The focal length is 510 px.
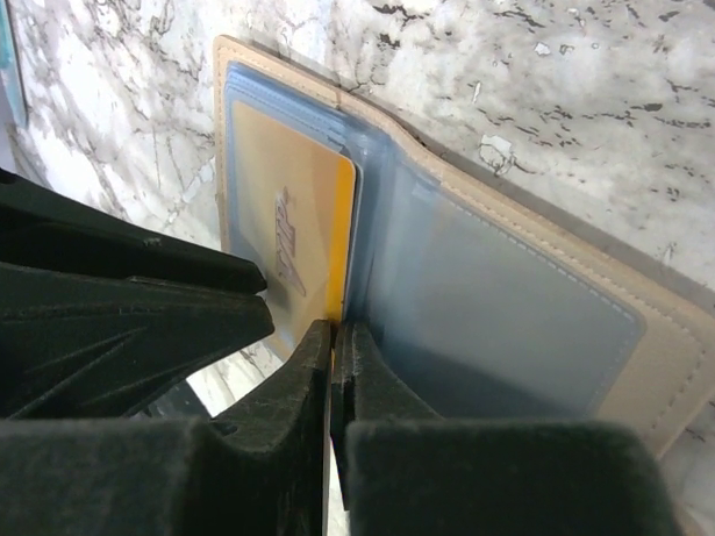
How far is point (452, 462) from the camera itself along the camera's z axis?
0.032 metres

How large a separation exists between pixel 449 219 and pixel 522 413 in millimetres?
47

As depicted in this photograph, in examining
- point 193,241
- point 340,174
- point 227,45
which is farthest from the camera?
point 193,241

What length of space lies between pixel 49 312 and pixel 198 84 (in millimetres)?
112

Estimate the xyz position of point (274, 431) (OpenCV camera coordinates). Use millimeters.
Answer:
(-12, 23, 72)

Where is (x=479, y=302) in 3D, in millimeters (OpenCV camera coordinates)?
(28, 8, 115)

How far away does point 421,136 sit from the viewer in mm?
118

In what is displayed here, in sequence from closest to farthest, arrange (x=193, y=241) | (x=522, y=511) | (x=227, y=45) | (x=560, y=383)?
1. (x=522, y=511)
2. (x=560, y=383)
3. (x=227, y=45)
4. (x=193, y=241)

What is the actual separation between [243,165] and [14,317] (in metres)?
0.082

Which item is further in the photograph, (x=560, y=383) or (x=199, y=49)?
(x=199, y=49)

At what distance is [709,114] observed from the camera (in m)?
0.074

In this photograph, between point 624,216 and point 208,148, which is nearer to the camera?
point 624,216

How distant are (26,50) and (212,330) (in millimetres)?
399

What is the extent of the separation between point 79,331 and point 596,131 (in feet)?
0.424

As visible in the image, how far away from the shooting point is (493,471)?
0.104ft

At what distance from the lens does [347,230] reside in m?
0.140

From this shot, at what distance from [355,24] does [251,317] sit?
8.8 cm

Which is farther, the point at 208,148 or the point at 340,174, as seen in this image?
the point at 208,148

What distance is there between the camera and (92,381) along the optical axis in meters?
0.142

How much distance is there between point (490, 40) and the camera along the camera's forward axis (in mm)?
98

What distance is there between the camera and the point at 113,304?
0.131 meters

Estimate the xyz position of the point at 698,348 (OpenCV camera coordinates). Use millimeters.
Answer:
(57, 13, 83)

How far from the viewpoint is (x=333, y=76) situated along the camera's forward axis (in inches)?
5.36
